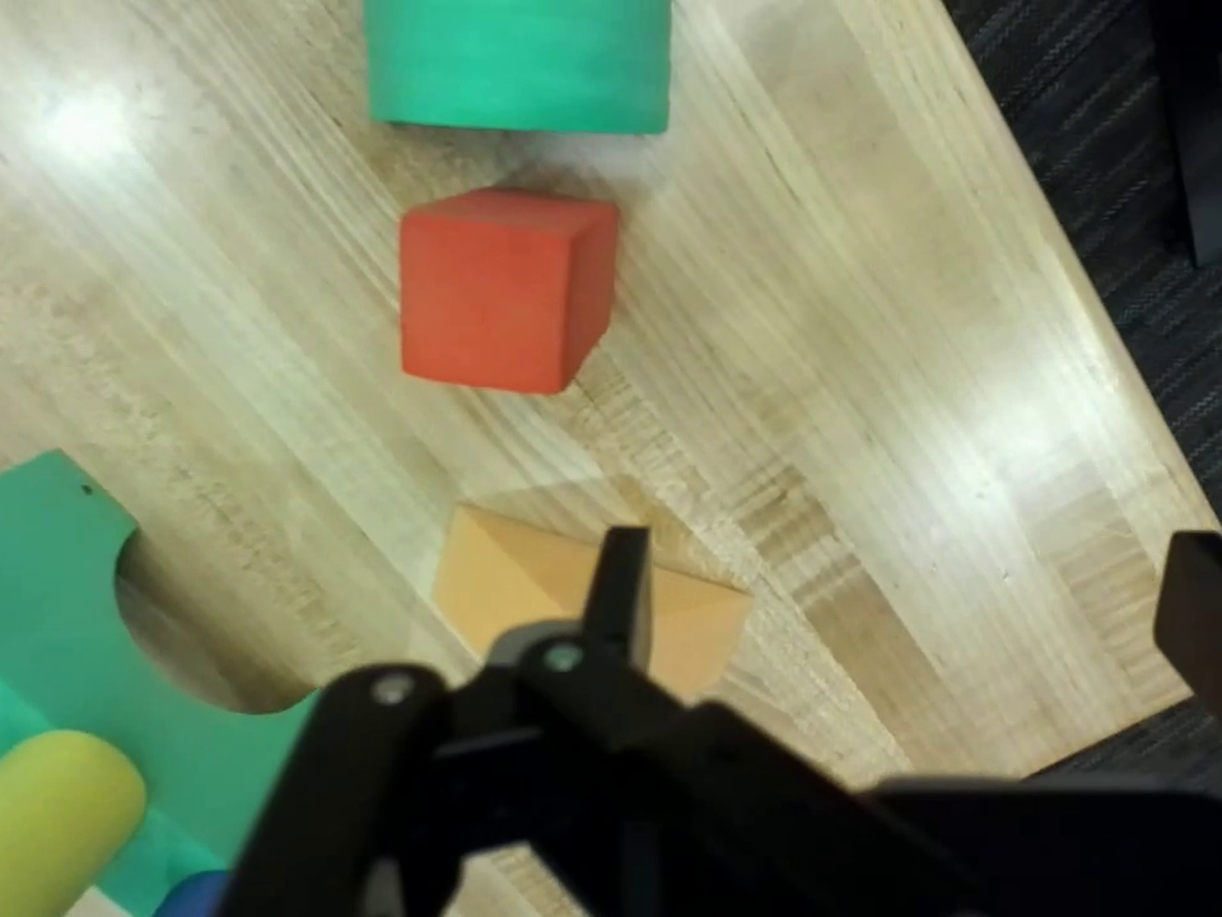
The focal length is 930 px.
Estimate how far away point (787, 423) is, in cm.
29.4
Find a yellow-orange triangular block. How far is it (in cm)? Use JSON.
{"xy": [516, 571], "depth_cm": 29.2}
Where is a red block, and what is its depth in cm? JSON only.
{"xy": [505, 250], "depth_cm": 20.0}
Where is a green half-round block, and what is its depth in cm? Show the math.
Location: (511, 65)
Opposite edges: (368, 66), (668, 66)
Span in the image = 668 - 368 = 300 px
True span ~ 7.7 cm
Distance = focal length * true span / span in the image = 930 * 7.7 / 300 = 23.9 cm
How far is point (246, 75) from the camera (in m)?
0.26
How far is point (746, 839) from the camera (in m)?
0.08
